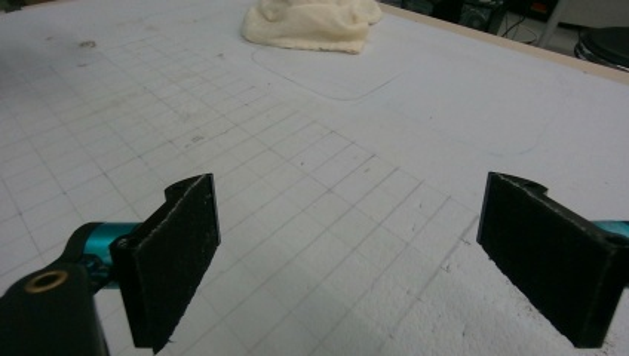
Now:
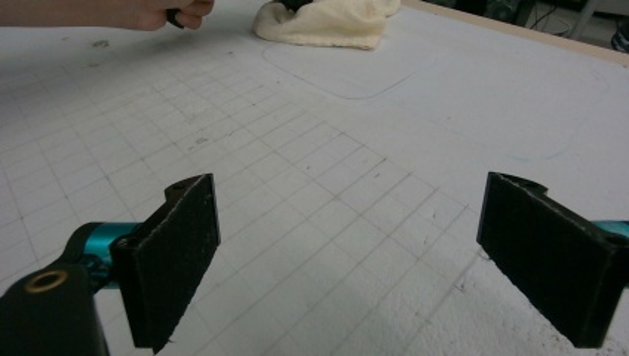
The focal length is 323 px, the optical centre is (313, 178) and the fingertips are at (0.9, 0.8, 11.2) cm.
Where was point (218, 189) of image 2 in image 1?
[217, 186]
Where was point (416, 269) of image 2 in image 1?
[406, 253]
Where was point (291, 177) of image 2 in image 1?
[286, 172]
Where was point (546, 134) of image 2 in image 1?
[518, 132]
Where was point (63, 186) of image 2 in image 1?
[60, 182]
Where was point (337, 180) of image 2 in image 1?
[330, 174]
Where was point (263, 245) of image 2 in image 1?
[263, 235]
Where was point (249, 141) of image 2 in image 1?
[244, 139]
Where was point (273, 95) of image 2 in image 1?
[265, 96]
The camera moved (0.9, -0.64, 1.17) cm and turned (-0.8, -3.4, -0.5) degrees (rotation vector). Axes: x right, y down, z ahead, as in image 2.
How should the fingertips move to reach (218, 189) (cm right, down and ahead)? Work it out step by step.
In image 1: (217, 186)
Lens distortion: small
Corrected for the turn = (217, 186) rotated by (0.8, 3.4, 0.5) degrees = (237, 181)
Disparity in x = 237 − 218 = 19 px
Pixels from centre = 237 − 313 = -76 px
Depth = (focal length × move right − pixels from centre × move ahead) ÷ disparity = (323 × 0.9 − (-76) × 1.17) ÷ 19 = (290.7 − (-88.92)) ÷ 19 = 379.62 ÷ 19 = 20.0 cm
Right of the camera = (x − centre x) × depth ÷ focal length = (218 − 313) × 20.0 ÷ 323 = -5.9 cm
Down from the camera = (y − centre y) × depth ÷ focal length = (189 − 178) × 20.0 ÷ 323 = 0.7 cm
Offset = (right, down, depth) − fingertips = (-5.9, 0.7, 20.0) − (0.9, 0.8, 11.2) = (-6.8, -0.1, 8.8) cm
If I closed now, would that point be between the fingertips? no
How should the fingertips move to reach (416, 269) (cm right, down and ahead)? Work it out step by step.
In image 1: (406, 253)
Lens distortion: small
Corrected for the turn = (406, 253) rotated by (0.8, 3.4, 0.5) degrees = (426, 251)
Disparity in y = 251 − 269 = -18 px
Pixels from centre = 251 − 178 = 73 px
Depth = (focal length × move down − pixels from centre × move ahead) ÷ disparity = (323 × (-0.64) − 73 × 1.17) ÷ (-18) = (-206.72 − 85.41) ÷ (-18) = -292.13 ÷ (-18) = 16.2 cm
Right of the camera = (x − centre x) × depth ÷ focal length = (416 − 313) × 16.2 ÷ 323 = 5.2 cm
Down from the camera = (y − centre y) × depth ÷ focal length = (269 − 178) × 16.2 ÷ 323 = 4.6 cm
Offset = (right, down, depth) − fingertips = (5.2, 4.6, 16.2) − (0.9, 0.8, 11.2) = (4.3, 3.8, 5.0) cm
If I closed now, would that point be between the fingertips? no
